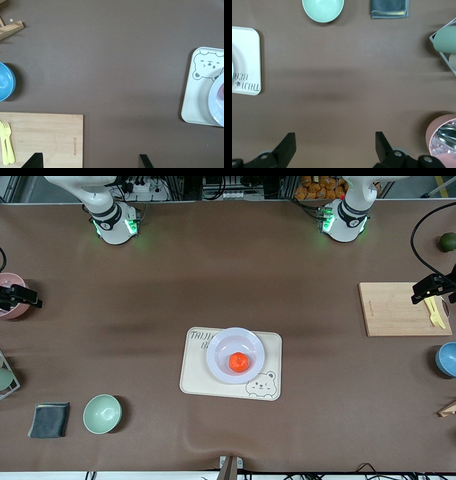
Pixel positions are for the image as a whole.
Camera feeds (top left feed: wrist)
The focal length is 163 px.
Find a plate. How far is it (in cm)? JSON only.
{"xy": [222, 109], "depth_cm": 58.1}
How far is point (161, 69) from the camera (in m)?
0.57
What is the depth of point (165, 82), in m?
0.57
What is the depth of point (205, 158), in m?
0.61
